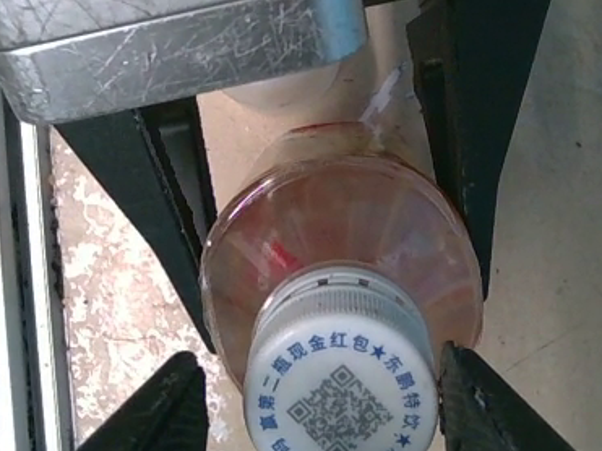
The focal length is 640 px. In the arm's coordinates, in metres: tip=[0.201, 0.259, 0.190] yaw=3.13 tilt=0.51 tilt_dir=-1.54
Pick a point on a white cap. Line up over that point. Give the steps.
White cap: pixel (339, 377)
Where the gripper would land: (320, 378)
Gap right in the image ≈ 0.003 m
Gap up in the image ≈ 0.001 m
Image right, in the arm's axes = (cos(yaw), sin(yaw)) = (cos(3.13), sin(3.13)) = (-1.000, 0.012)
Image up, in the arm's axes = (-sin(yaw), cos(yaw)) = (-0.012, -1.000)
Move = gap right × image right + gap up × image up = 0.003 × (-1.000, 0.012) + 0.001 × (-0.012, -1.000) = (-0.003, -0.001) m
New position = tip + move = (0.201, 0.259) + (-0.003, -0.001) = (0.198, 0.258) m
Distance to move = √((-0.003)² + (-0.001)²) = 0.003 m
Already lined up (within 0.02 m)? 0.003 < 0.02, so yes
